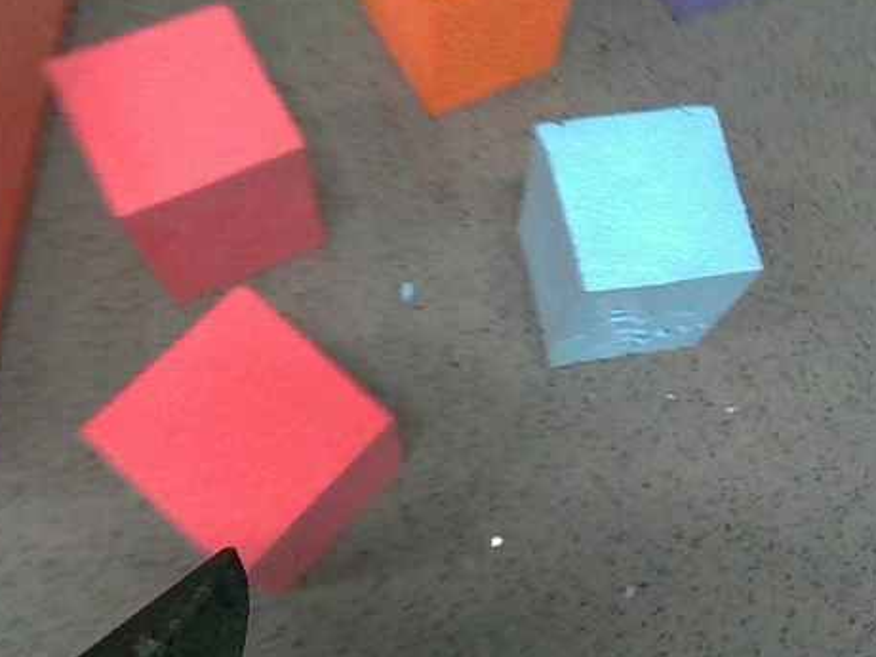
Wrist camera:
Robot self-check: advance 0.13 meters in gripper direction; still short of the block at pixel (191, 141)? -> Yep
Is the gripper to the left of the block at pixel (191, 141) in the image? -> Nope
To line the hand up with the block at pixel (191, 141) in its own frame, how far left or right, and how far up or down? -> 0.100 meters to the left and 0.031 meters up
